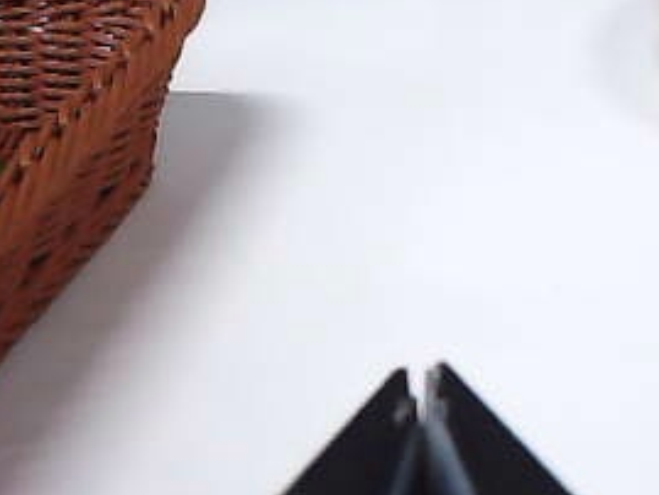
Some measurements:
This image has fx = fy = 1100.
Looking through the camera, the spot at pixel (356,89) is about 44 centimetres away.
Going straight from the spot at pixel (182,219) to the spot at pixel (55,368) covers 8 centimetres.
The camera is separated from the spot at pixel (182,219) by 38 centimetres.
Comparing the spot at pixel (89,314) and the spot at pixel (611,104), the smaller distance from the camera belongs to the spot at pixel (89,314).
The camera is separated from the spot at pixel (135,415) by 30 centimetres.
The spot at pixel (55,368) lies at roughly 32 centimetres from the camera.
